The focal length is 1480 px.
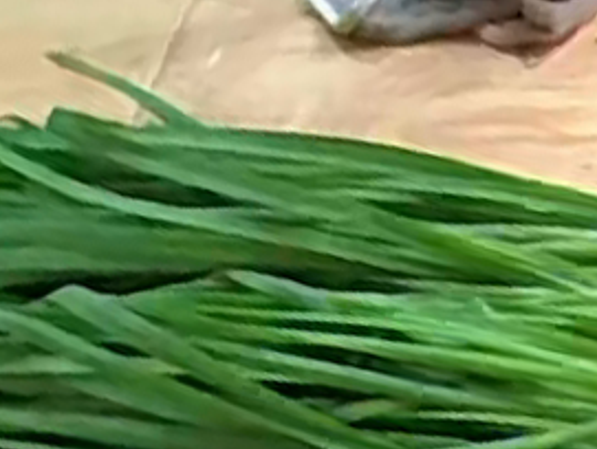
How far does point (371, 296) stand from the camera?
498 millimetres

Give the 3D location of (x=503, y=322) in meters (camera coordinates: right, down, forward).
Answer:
(0.066, 0.032, 0.471)

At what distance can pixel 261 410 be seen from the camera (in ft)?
1.547

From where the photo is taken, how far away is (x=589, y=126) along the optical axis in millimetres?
687

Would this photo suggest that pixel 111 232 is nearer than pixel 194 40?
Yes

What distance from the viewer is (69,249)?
0.537 meters

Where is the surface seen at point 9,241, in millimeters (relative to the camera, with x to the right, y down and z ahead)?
(-102, 6, 543)

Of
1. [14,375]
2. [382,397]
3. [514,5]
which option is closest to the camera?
[382,397]

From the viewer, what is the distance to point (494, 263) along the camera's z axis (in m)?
0.513

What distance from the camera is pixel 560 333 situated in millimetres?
470

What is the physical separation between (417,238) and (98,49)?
0.337 m

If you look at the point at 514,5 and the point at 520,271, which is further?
the point at 514,5

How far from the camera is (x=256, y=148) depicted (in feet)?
1.855

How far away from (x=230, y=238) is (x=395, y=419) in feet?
0.342

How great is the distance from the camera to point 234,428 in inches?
18.73

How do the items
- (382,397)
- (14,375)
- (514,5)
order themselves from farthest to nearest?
(514,5) > (14,375) > (382,397)

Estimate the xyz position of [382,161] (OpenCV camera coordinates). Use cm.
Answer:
(3.2, -2.4, 56.5)

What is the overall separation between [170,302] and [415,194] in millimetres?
103

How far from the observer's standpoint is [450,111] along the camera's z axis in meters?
0.711

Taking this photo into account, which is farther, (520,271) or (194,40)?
(194,40)

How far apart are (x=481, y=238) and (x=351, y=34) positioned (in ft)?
0.905

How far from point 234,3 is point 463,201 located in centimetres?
31.3

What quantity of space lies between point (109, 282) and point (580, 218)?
0.169 m
